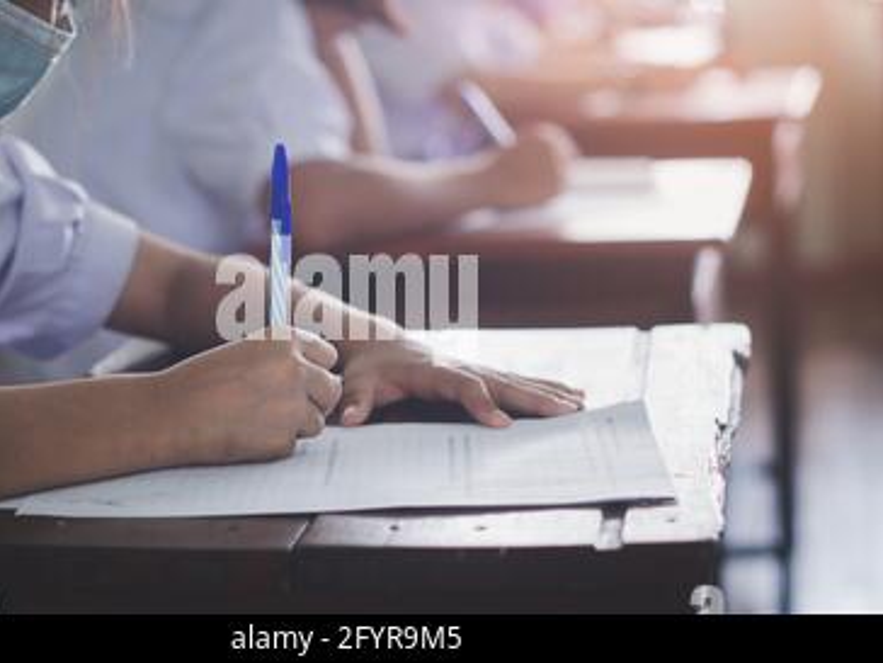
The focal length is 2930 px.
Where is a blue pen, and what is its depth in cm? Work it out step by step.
Position in the image: (282, 239)
Edges: (280, 144), (282, 326)
Size in pixels = √((282 - 280)² + (326 - 144)²) = 182 px
Real size ≈ 10.0 cm
Distance = focal length × real size / size in pixels = 2930 × 10.0 / 182 = 161.0 cm
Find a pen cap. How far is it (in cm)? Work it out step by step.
Position in the image: (282, 190)
Edges: (280, 144), (282, 231)
Size in pixels = √((282 - 280)² + (231 - 144)²) = 87 px
Real size ≈ 4.8 cm
Distance = focal length × real size / size in pixels = 2930 × 4.8 / 87 = 161.7 cm
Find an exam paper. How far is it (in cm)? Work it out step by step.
Position in the image: (401, 472)
Edges: (18, 511), (658, 452)
Size in pixels = √((658 - 18)² + (511 - 452)²) = 643 px
Real size ≈ 34.2 cm
Distance = focal length × real size / size in pixels = 2930 × 34.2 / 643 = 155.8 cm
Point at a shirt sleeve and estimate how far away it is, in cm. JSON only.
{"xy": [30, 246], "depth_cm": 191.0}
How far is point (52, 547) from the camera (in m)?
1.459
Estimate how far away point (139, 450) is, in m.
1.553
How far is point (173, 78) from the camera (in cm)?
251.2
